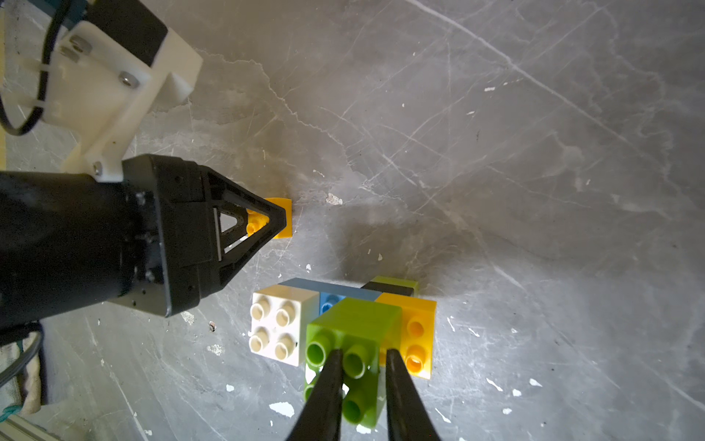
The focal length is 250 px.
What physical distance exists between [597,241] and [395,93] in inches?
5.76

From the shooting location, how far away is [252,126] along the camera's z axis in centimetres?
21.1

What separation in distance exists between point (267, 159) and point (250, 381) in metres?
0.183

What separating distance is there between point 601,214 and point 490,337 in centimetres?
9.0

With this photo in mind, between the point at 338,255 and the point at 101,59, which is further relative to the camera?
the point at 338,255

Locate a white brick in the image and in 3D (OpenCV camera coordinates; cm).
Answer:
[280, 328], at (-4.1, 5.0, 12.3)

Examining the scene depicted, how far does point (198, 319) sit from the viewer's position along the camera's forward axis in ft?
0.779

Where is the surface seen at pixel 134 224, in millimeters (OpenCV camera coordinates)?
(-107, 2, 115)

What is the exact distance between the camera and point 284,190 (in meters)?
0.202

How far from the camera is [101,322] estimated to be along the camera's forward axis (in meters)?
0.290

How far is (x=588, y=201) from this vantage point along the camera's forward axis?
0.137 metres

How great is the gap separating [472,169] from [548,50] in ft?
0.242

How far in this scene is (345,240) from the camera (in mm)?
185

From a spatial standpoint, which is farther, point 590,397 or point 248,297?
point 248,297

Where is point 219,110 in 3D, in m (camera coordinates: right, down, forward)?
(-0.129, -0.093, 0.222)

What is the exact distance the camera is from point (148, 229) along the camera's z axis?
0.114 m

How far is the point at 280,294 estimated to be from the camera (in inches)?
5.09

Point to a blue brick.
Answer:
(335, 295)

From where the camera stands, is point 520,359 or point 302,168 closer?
point 520,359

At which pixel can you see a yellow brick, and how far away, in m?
[417,331], 0.112 m
